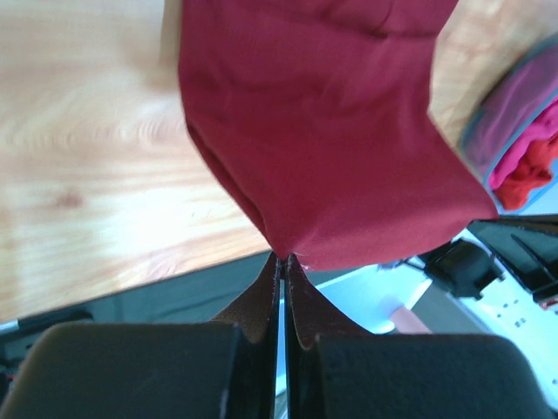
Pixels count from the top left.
Checking: how far is the surface at [234, 225] from my camera right now in inches? Return JSON.

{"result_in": 14}

How far is the surface at [498, 289] from where the picture was taken in inches? Return JSON.

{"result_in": 20}

Give me the difference in range between the surface at [445, 28] and the surface at [51, 388], the first being farther. Report lengths in inches. Return JSON.

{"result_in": 12}

Which of the two, the surface at [149, 83] or the surface at [521, 331], is further from the camera? Return JSON.

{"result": "surface at [521, 331]"}

Determine whether the surface at [495, 265] is positioned at a distance of less than 10 inches from the camera. Return JSON.

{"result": false}

